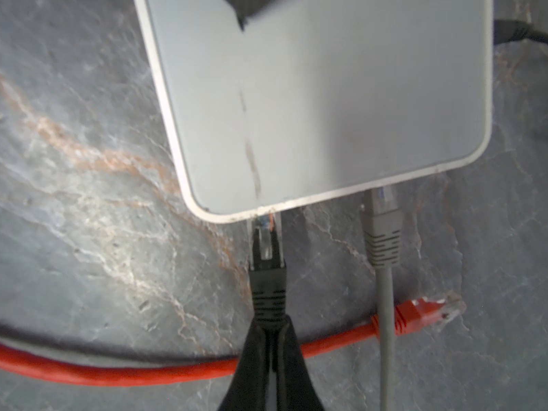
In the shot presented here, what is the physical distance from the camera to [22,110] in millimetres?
71

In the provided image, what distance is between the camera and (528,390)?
0.170 meters

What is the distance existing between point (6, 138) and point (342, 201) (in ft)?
0.405

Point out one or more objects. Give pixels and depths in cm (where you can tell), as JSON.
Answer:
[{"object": "white switch", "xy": [320, 107], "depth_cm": 7.1}, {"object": "grey cable", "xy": [385, 355]}, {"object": "grey plug", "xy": [382, 228], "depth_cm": 8.9}, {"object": "red plug", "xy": [416, 315], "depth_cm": 11.3}, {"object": "black plug", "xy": [265, 249]}]

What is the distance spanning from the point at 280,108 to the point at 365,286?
93 millimetres

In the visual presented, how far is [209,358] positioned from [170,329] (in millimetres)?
23

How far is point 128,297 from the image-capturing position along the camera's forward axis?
0.094 m

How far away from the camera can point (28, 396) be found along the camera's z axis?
9.6cm

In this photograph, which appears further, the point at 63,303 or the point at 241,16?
the point at 63,303

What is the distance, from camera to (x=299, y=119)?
70mm

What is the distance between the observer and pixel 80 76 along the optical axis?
0.072m

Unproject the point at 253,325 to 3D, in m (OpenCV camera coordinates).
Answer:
(-0.008, 0.041, 0.085)

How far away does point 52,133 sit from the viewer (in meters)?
0.075

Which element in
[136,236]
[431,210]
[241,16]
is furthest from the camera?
[431,210]

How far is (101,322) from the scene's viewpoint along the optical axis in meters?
0.094

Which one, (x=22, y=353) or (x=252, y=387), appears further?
(x=22, y=353)

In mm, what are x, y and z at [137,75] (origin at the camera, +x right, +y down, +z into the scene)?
(-46, -41, 75)

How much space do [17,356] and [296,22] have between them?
0.489 ft
